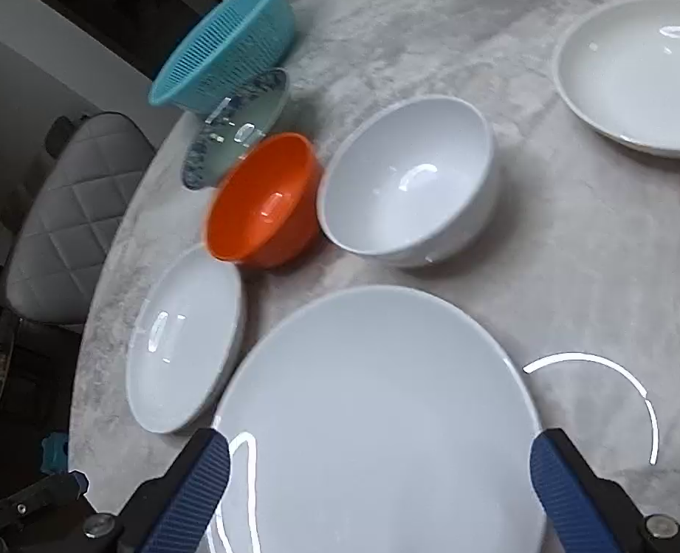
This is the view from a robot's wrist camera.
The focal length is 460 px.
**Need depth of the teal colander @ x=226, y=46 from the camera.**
roughly 0.468 m

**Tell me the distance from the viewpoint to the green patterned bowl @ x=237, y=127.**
roughly 0.475 m

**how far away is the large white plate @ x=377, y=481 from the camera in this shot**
roughly 0.222 m

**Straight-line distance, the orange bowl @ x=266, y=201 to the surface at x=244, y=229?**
roughly 0.031 m

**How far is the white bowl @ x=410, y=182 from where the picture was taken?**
roughly 0.293 m

